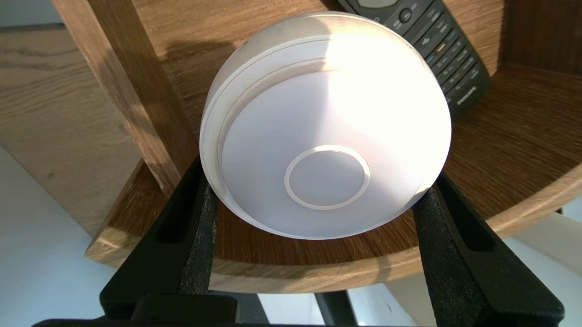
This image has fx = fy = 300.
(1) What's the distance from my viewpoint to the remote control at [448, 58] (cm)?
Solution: Somewhere near 20.4 centimeters.
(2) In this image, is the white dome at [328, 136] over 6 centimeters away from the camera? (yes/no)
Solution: Yes.
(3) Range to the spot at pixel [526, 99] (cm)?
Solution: I'd say 20.3 centimeters.
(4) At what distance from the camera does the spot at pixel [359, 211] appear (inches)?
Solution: 3.9 inches or so.
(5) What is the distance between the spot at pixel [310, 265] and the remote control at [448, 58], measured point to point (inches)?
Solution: Around 6.6 inches, point to point.
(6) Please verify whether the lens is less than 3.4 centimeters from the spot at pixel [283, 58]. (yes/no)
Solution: No.
